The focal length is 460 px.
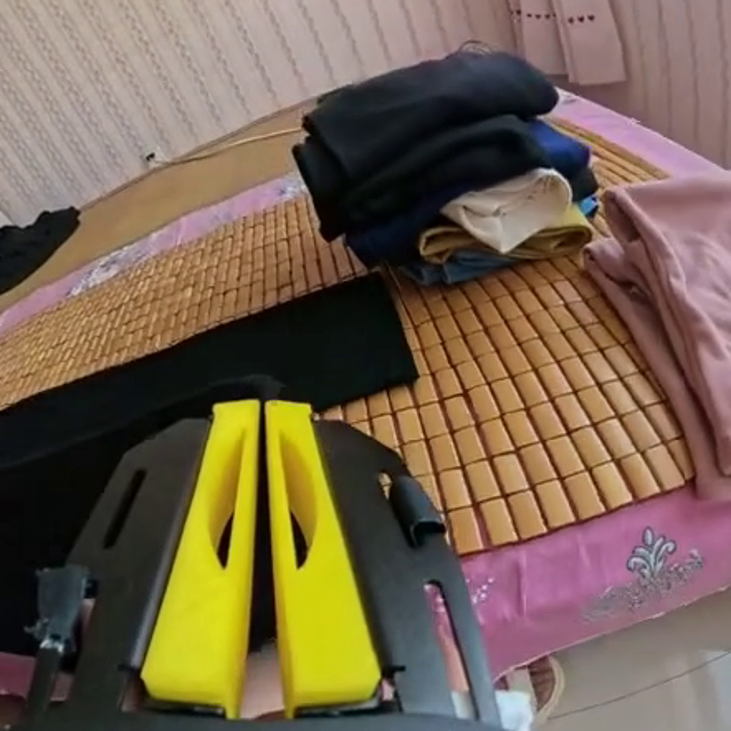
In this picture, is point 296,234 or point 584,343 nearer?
point 584,343

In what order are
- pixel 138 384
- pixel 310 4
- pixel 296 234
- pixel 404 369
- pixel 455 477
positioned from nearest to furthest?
pixel 455 477, pixel 404 369, pixel 138 384, pixel 296 234, pixel 310 4

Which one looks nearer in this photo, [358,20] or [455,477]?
[455,477]

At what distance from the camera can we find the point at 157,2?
139.2 cm

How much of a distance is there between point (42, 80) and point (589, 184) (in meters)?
2.087

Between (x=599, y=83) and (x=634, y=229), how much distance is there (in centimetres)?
148.2

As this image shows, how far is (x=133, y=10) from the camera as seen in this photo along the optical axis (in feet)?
4.547

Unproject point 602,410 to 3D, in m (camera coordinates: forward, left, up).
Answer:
(0.391, -0.212, -0.036)

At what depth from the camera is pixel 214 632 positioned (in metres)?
0.059

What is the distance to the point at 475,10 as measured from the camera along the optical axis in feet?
5.304

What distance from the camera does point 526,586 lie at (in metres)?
0.331

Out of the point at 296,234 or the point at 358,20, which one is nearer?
the point at 296,234

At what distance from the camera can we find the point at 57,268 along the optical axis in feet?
4.219

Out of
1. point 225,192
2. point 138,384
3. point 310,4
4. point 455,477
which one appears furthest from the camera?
point 310,4

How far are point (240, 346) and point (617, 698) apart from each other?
31.69 inches

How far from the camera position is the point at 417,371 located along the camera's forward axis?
49.3cm

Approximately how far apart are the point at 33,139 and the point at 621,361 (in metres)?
2.284

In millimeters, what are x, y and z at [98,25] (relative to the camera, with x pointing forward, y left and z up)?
(1381, 977, 1403)

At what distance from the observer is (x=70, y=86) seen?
4.934 ft

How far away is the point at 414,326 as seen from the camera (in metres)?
0.547

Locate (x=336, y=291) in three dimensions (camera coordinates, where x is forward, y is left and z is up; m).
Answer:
(0.641, 0.038, 0.102)

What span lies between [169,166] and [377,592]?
200.1 centimetres

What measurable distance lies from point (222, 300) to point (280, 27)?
149.0 cm
